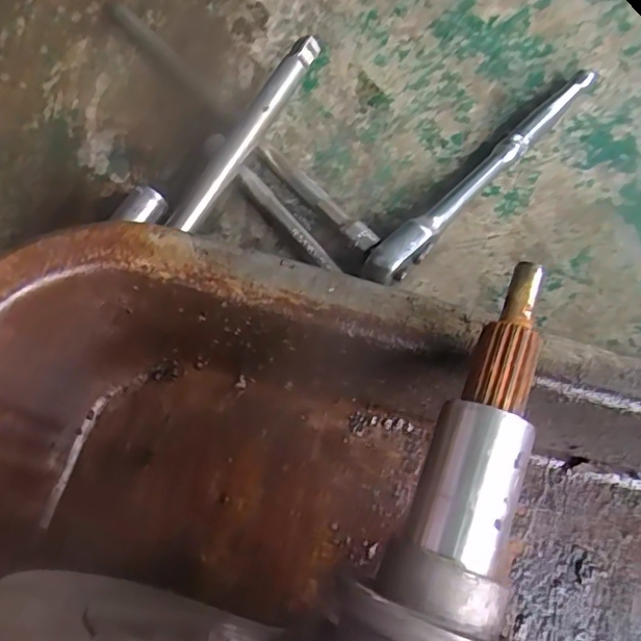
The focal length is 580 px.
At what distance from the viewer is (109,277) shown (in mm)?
217

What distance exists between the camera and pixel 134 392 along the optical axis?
0.965 ft

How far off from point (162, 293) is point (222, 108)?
17.0 centimetres

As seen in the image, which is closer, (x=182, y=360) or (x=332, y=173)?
(x=182, y=360)

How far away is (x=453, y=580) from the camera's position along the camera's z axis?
0.479ft

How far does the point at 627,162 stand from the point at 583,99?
0.159 ft

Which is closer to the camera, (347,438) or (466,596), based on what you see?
(466,596)

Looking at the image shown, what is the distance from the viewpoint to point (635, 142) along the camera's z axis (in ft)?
1.15

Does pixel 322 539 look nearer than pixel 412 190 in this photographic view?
Yes

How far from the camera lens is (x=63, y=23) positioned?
15.12 inches

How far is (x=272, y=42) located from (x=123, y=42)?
98 millimetres

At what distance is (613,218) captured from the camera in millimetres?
334

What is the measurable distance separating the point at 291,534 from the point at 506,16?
1.169ft

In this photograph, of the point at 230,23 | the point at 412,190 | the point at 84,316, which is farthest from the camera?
the point at 230,23

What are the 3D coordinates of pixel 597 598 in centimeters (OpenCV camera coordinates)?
(12.4, 12.5, 26.0)

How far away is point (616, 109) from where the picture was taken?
358 millimetres

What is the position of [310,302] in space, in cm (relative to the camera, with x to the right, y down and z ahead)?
(-0.4, -0.6, 20.5)

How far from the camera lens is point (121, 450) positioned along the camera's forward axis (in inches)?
11.30

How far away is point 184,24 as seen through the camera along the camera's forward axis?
380 mm

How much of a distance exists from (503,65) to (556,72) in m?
0.03

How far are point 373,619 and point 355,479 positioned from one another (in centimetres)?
14.0

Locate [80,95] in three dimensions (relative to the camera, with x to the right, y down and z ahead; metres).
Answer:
(-0.151, -0.142, 0.365)

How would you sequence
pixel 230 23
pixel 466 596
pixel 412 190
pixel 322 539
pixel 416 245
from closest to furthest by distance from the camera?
pixel 466 596 → pixel 322 539 → pixel 416 245 → pixel 412 190 → pixel 230 23
